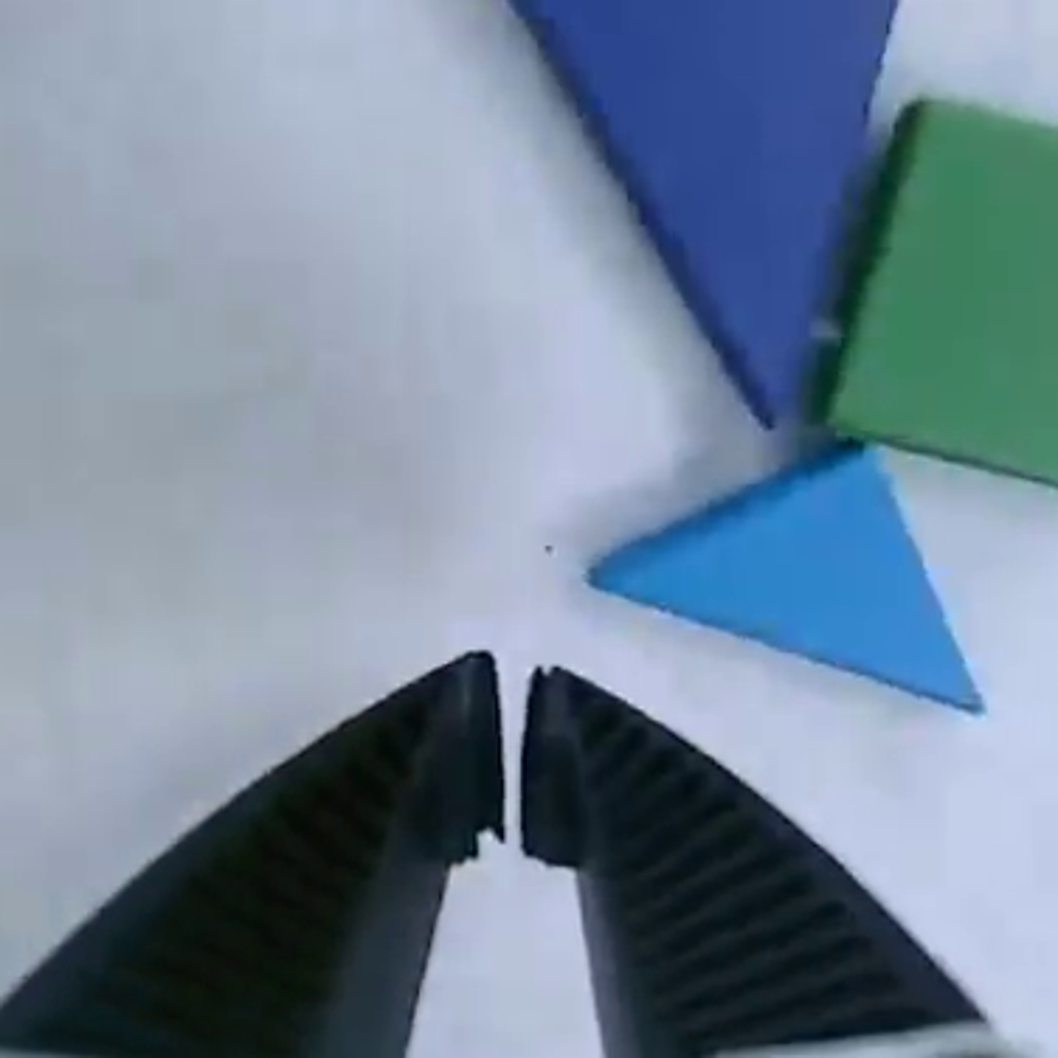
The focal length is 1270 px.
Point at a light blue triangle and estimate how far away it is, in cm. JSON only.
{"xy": [806, 581], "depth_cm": 14.3}
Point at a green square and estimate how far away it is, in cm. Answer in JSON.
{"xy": [1031, 288], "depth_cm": 13.5}
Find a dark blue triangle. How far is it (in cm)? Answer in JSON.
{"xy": [721, 83], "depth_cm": 13.2}
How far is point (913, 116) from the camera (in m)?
0.134
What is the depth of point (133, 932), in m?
0.091
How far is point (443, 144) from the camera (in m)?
0.140
